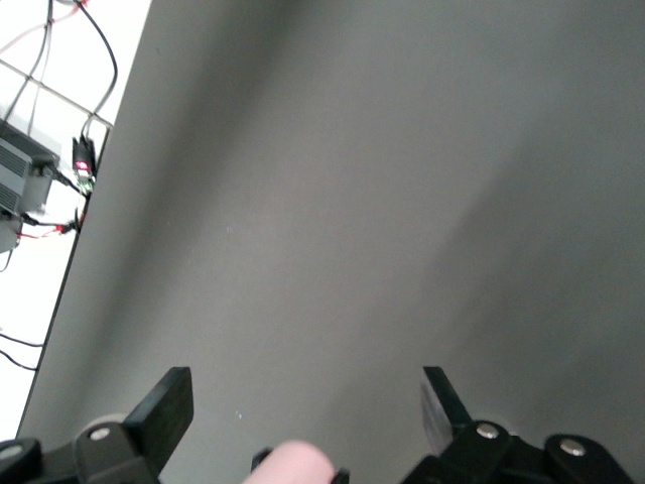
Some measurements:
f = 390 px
### Quick one: depth of the surface at [231, 465] (cm)? Return JSON.
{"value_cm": 82.7}

### Tell me how far into the scene the surface at [69, 199] sits, measured from the camera. Use cm. Return JSON.
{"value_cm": 67.7}

### Camera distance of the surface at [63, 218] (cm)? Return JSON.
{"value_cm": 69.2}

### Estimate depth: the surface at [526, 81]. Use cm. Return JSON.
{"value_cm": 50.8}

### What depth would a depth sensor at the camera report for the surface at [46, 299] (cm)? Return JSON.
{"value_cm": 75.9}

### please estimate depth for the surface at [360, 405]
Use cm. Return JSON.
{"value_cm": 71.4}

### In this picture, how far from the camera is the surface at [403, 243] (cm)? Return JSON.
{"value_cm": 60.7}

